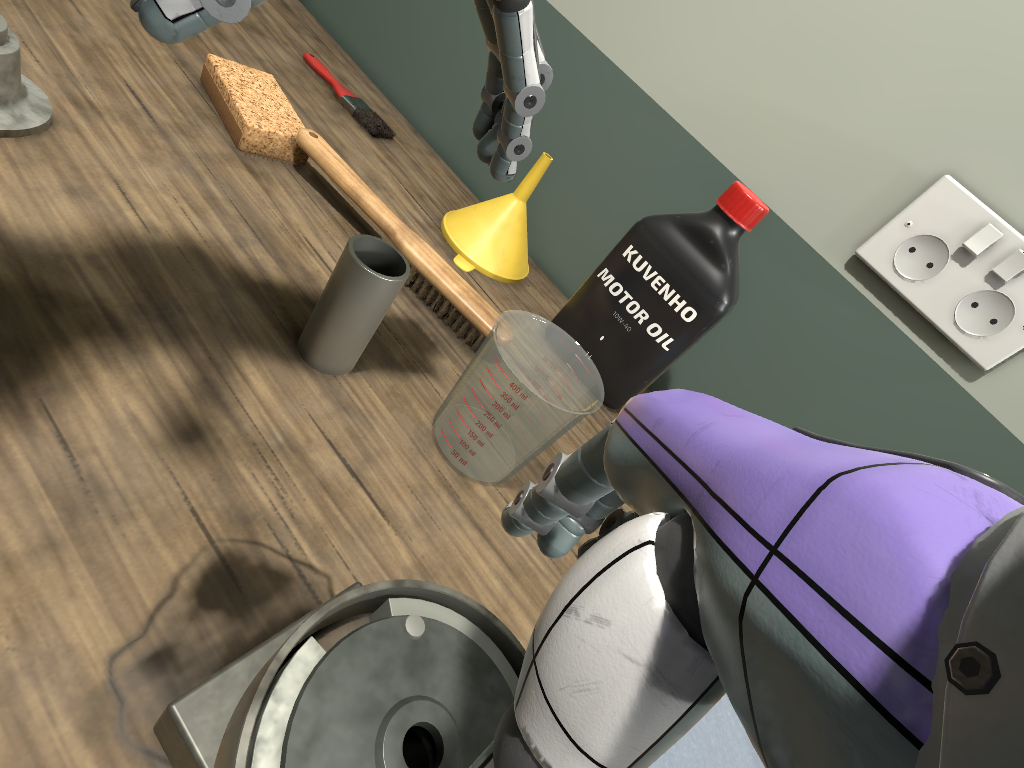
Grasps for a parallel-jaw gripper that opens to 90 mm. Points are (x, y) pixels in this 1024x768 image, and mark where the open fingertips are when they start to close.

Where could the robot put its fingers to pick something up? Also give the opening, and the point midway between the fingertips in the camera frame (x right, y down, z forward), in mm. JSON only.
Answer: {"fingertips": [[314, 267], [403, 317]], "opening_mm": 62, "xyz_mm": [-97, -58, 351]}

